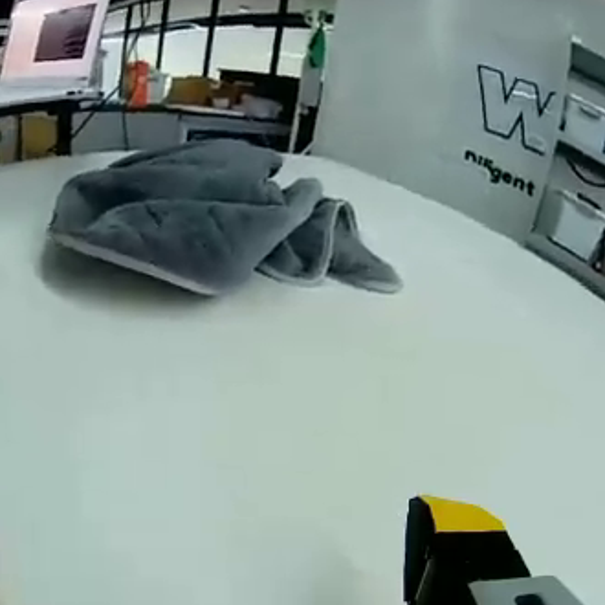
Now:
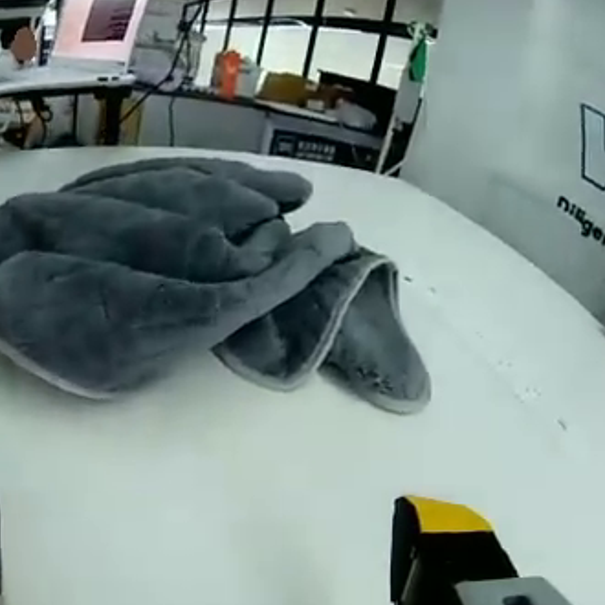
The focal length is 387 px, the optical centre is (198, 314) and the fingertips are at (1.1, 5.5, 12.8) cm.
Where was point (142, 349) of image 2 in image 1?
[241, 252]
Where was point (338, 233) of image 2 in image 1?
[315, 184]
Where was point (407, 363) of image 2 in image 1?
[381, 264]
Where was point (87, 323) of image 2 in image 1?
[207, 237]
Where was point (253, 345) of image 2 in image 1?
[282, 260]
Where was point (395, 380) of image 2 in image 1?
[377, 273]
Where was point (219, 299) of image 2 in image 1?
[280, 214]
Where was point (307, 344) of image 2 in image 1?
[315, 254]
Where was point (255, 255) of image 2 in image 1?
[279, 196]
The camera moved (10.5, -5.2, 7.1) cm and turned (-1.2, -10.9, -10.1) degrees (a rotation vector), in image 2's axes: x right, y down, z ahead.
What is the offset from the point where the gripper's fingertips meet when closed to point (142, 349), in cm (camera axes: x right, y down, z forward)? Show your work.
Same point in image 1: (241, 252)
Lens distortion: small
With the camera's turn undone = (241, 252) rotated by (1.2, 10.9, 10.1) degrees = (330, 256)
Shift in x = 330 - 142 = 188 px
Pixels from centre = 330 - 198 = 132 px
Depth = (focal length * move right - pixels from centre * move ahead) / shift = (387 * 10.5 - 132 * 7.1) / 188 = (4063.5 - 937.2) / 188 = 3126.3 / 188 = 16.6 cm
Right of the camera = (x - centre x) * depth / focal length = (142 - 198) * 16.6 / 387 = -2.4 cm
Down from the camera = (y - centre y) * depth / focal length = (349 - 314) * 16.6 / 387 = 1.5 cm
Offset = (right, down, depth) - fingertips = (-2.4, 1.5, 16.6) - (1.1, 5.5, 12.8) = (-3.5, -4.0, 3.8) cm
Would the fingertips close on that exact spot? no
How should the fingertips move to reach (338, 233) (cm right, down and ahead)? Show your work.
Same point in image 1: (315, 184)
Lens distortion: too large to triangulate
Depth: about 24.5 cm
Right of the camera: about 9.4 cm
Down from the camera: about -5.4 cm
Offset = (right, down, depth) - fingertips = (9.4, -5.4, 24.5) - (1.1, 5.5, 12.8) = (8.3, -10.9, 11.7) cm
Would the fingertips close on that exact spot? no
